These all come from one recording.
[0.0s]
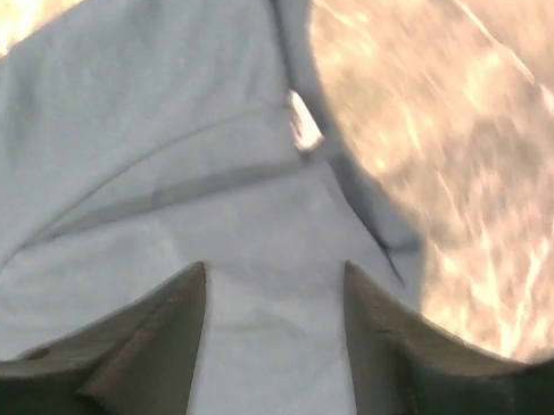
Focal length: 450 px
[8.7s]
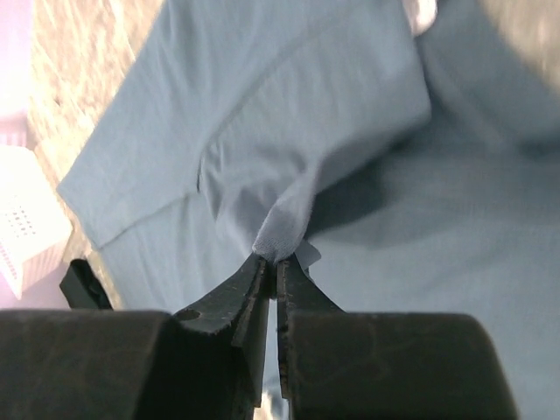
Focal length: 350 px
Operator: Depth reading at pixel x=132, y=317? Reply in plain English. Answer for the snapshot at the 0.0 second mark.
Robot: Pixel x=132, y=317 appears at a camera distance of 9.7 cm.
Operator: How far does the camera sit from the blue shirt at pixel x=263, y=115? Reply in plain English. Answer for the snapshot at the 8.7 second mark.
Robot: The depth of the blue shirt at pixel x=263, y=115 is 22.8 cm.
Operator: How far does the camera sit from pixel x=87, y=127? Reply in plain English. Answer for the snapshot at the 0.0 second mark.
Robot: The photo places pixel x=87, y=127 at a depth of 26.4 cm.
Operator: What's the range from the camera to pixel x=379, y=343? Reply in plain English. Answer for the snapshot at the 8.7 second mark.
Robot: From the lens, pixel x=379, y=343 is about 3.2 cm away.
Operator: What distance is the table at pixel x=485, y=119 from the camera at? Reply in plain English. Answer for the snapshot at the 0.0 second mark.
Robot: The range from the camera to the table at pixel x=485, y=119 is 23.0 cm.
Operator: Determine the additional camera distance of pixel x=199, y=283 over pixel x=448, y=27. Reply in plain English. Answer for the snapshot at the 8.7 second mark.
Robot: The front-to-back separation from pixel x=448, y=27 back to pixel x=199, y=283 is 22.9 cm.
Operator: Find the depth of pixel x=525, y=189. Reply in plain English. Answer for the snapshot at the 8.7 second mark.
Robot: Along the camera's viewing axis, pixel x=525, y=189 is 14.5 cm out.
